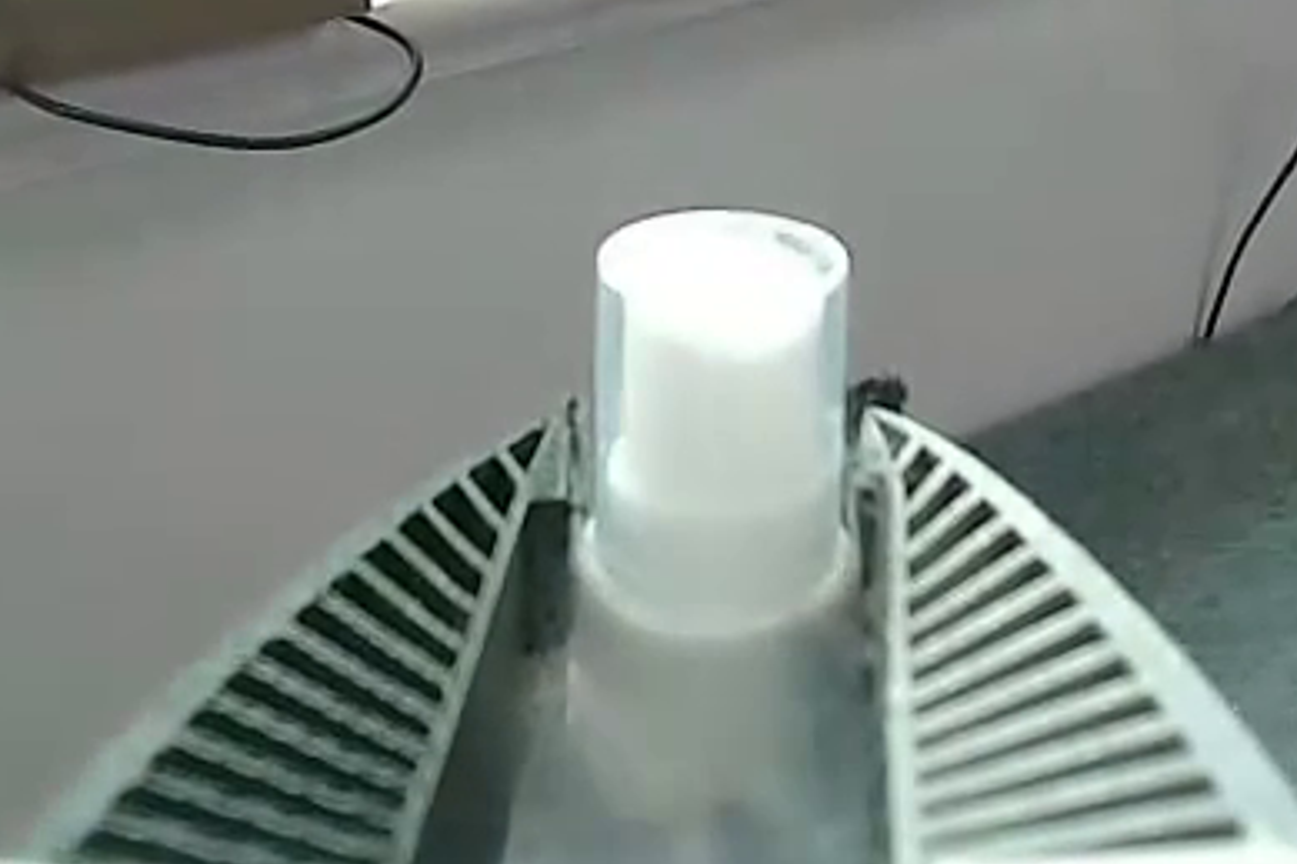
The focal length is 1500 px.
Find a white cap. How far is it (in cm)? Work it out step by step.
Position in the image: (718, 538)
Edges: (716, 211), (716, 635)
Apparent span = 635 - 211 = 424 px
Real span ~ 3.5 cm
Depth = focal length * real span / apparent span = 1500 * 3.5 / 424 = 12.4 cm
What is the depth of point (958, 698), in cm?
9.7
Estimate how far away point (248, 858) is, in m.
0.087
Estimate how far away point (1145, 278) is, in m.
0.691
